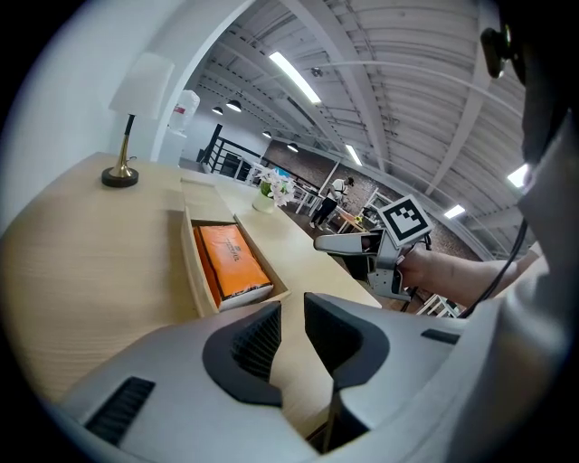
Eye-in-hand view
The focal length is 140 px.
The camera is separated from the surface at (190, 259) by 18.0 cm.
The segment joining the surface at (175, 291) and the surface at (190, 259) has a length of 6.5 cm.
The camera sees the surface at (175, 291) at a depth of 17.0 cm.
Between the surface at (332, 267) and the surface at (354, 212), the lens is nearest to the surface at (332, 267).
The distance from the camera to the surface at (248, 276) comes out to 18.7 cm.
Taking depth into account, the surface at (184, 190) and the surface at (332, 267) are 56.4 cm apart.
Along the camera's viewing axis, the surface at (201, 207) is 27.1 cm out.
